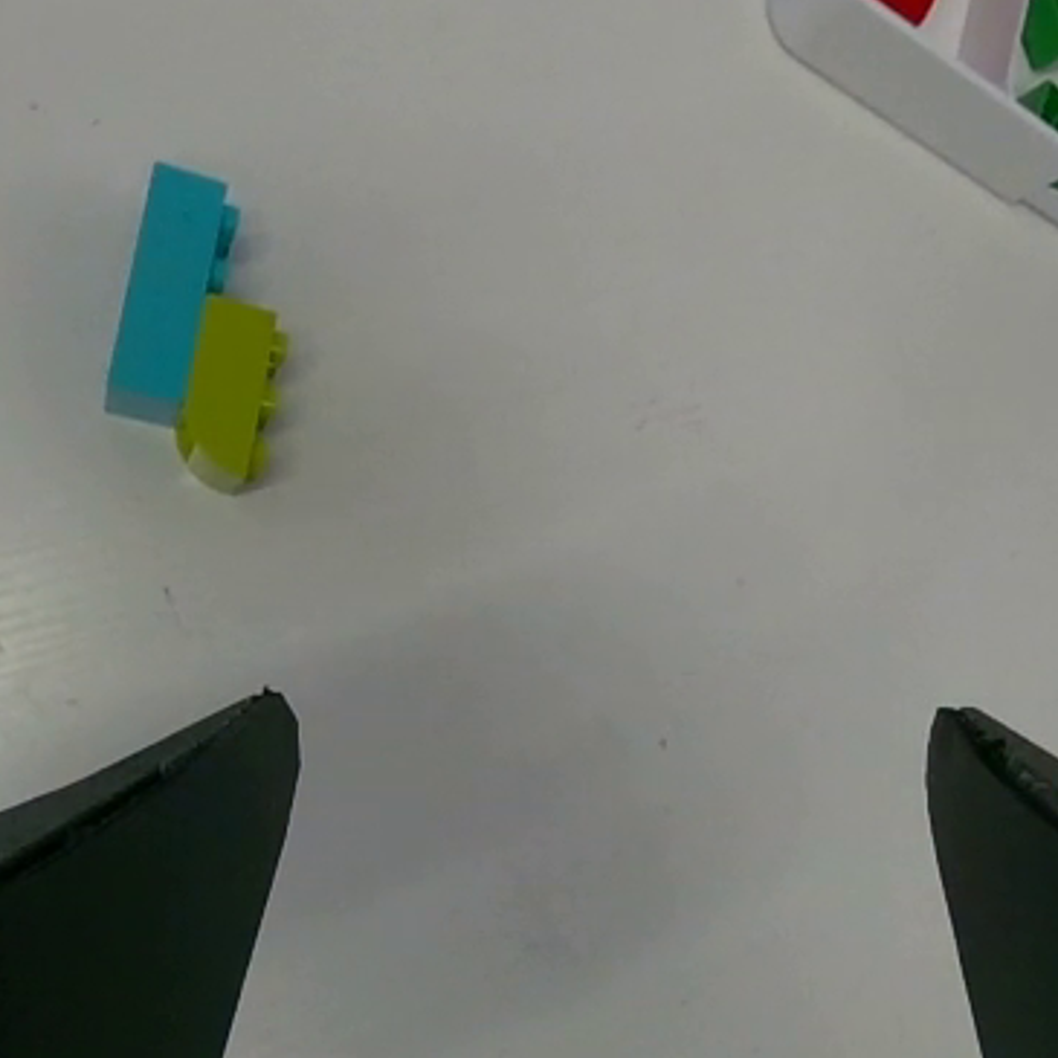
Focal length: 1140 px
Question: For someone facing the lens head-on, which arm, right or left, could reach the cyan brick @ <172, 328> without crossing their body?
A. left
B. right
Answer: B.

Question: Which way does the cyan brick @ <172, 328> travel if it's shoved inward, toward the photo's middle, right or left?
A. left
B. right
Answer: B.

